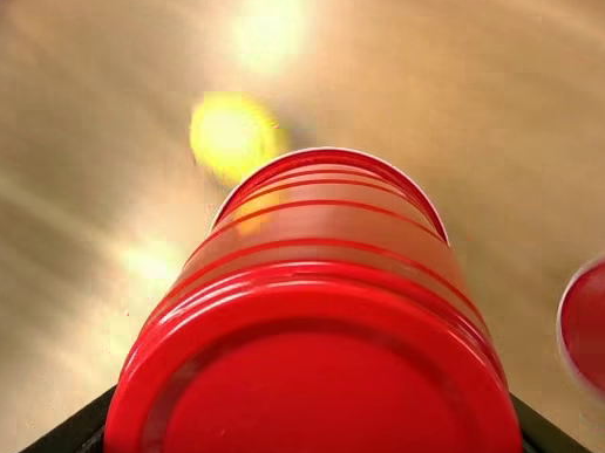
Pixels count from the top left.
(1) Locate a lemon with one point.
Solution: <229, 132>
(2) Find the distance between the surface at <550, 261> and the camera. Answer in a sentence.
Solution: The surface at <550, 261> has a depth from the camera of 28.2 cm.
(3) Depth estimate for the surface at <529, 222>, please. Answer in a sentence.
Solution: The estimated depth of the surface at <529, 222> from the camera is 28.5 cm.
